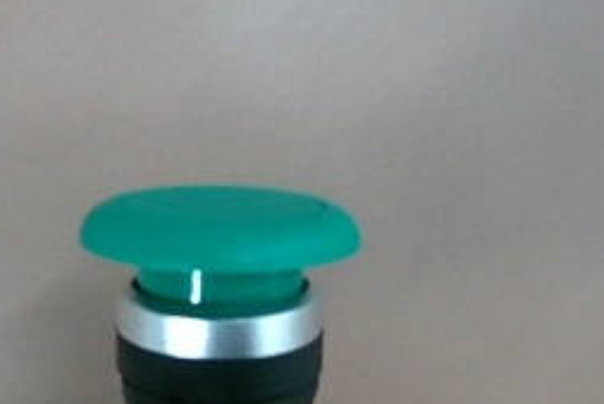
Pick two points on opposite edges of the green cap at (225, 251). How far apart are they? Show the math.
Actual span ≈ 4.0 cm
Opposite edges: (87, 251), (356, 251)
Apparent span = 356 - 87 = 269 px
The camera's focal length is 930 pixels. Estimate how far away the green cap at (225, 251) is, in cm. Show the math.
Depth = focal length · actual span / apparent span = 930 · 4.0 / 269 = 13.8 cm
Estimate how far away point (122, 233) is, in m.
0.13
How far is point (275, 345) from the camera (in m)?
0.13
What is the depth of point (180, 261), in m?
0.13
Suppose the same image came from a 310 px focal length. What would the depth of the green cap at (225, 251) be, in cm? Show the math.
Depth = focal length · actual span / apparent span = 310 · 4.0 / 269 = 4.6 cm
